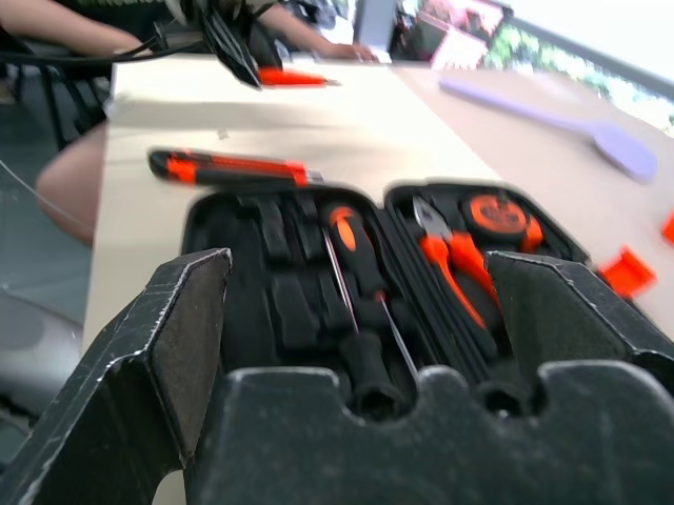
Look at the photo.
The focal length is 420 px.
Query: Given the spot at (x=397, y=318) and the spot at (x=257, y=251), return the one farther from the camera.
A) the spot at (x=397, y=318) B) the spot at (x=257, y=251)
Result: B) the spot at (x=257, y=251)
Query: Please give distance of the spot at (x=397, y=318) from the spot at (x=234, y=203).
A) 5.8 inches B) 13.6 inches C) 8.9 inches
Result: A) 5.8 inches
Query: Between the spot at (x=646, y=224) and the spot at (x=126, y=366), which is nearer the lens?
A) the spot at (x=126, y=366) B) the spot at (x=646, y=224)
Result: A) the spot at (x=126, y=366)
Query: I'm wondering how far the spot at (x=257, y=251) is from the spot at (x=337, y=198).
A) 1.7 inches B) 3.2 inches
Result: B) 3.2 inches
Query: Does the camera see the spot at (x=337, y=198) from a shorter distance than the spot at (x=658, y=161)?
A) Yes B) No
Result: A) Yes
